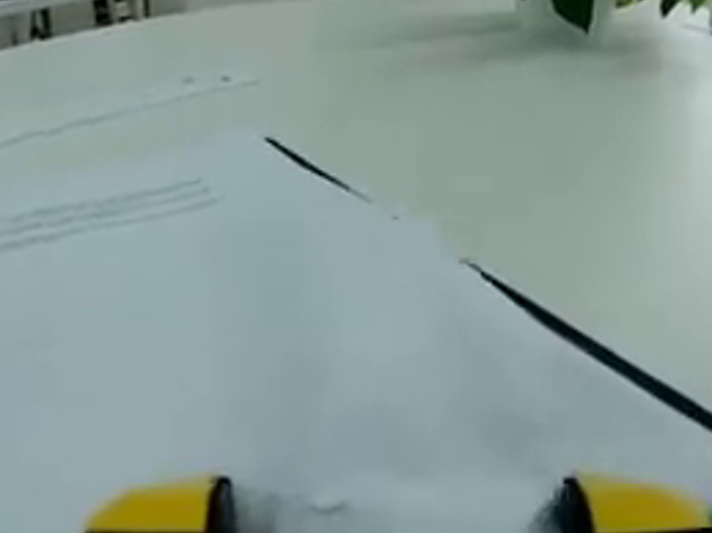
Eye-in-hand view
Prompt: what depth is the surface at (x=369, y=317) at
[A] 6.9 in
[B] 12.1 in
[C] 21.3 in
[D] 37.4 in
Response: A

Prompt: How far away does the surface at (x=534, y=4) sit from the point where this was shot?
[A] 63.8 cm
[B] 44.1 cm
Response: A

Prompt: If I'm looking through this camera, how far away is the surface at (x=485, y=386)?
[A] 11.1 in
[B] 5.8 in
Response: B

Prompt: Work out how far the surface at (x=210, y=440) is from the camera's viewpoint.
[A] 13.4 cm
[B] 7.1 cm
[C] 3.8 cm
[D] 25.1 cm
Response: A

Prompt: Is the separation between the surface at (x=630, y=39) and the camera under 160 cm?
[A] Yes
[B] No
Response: A

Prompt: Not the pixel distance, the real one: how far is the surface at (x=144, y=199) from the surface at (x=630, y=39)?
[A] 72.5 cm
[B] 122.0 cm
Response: A

